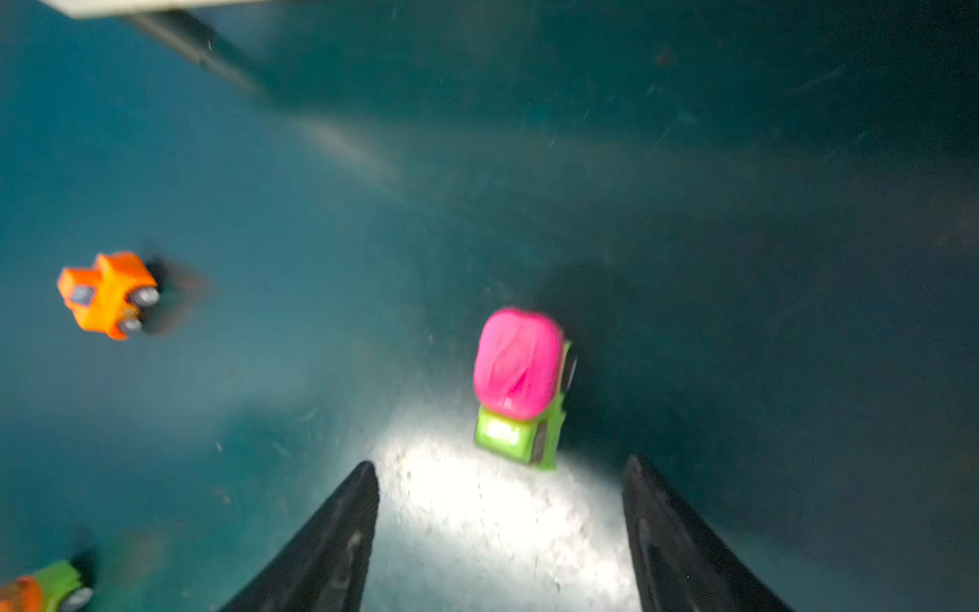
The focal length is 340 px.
fingertip centering move for the lime-green truck (cm): right: 1 and up: 2
